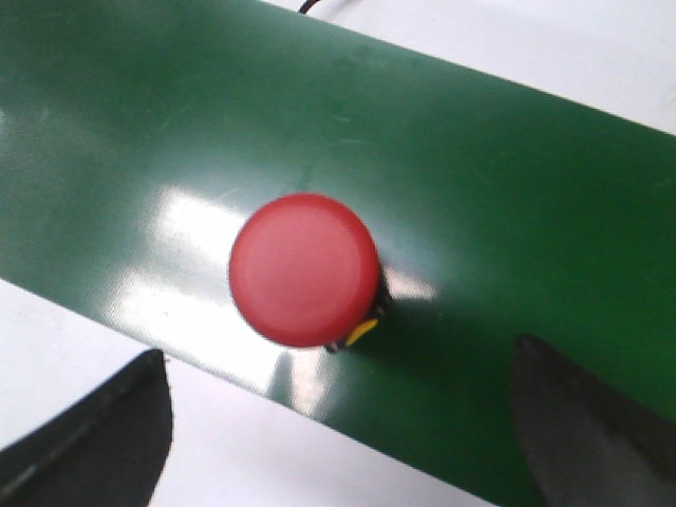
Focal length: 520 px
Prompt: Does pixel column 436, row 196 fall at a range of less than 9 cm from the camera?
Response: no

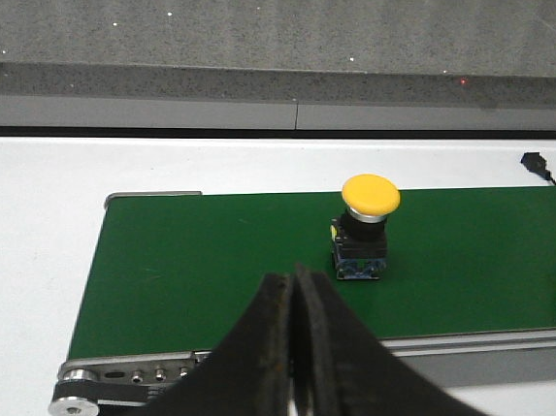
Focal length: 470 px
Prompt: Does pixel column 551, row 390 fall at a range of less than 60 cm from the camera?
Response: yes

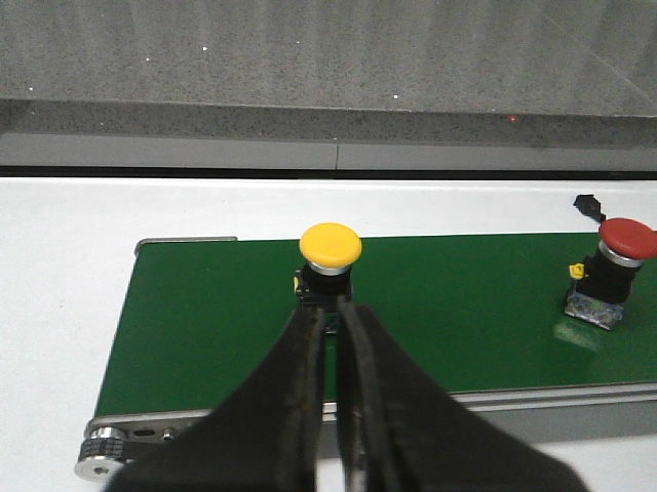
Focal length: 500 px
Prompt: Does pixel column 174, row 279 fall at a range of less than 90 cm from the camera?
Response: yes

